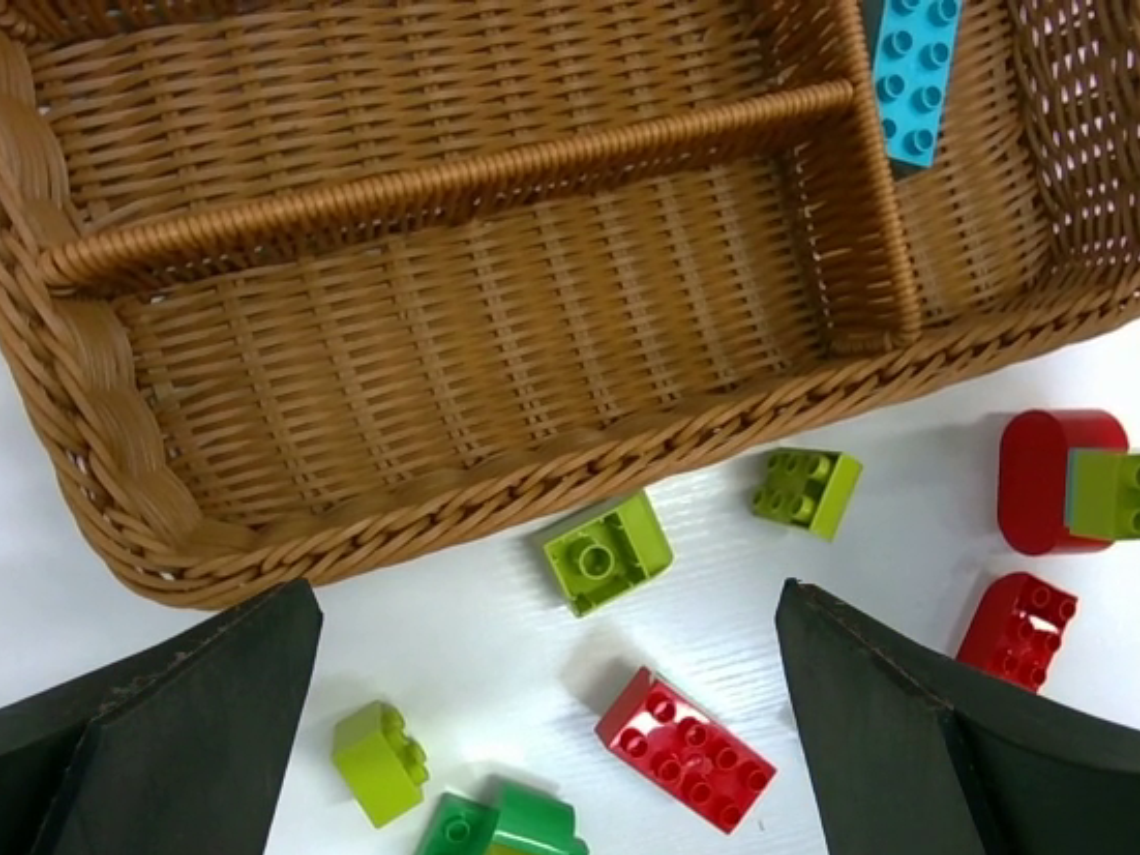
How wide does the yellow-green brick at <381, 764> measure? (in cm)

Roughly 2.7 cm.

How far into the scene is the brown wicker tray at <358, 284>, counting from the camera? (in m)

Roughly 0.285 m.

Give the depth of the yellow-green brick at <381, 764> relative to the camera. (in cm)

Roughly 28.1 cm.

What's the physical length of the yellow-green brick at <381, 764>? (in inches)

Roughly 1.6 in.

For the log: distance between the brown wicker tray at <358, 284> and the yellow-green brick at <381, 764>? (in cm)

Roughly 16.8 cm.

